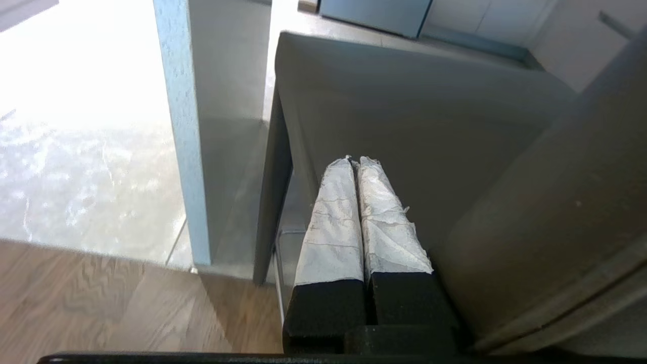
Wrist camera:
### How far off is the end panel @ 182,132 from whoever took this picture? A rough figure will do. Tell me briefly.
49 cm, roughly.

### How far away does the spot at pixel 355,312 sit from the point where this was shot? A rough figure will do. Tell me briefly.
About 8 cm from the camera.

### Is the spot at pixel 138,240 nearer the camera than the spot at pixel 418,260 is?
no

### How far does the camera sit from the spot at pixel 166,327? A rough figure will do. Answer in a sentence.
I'd estimate 68 cm.

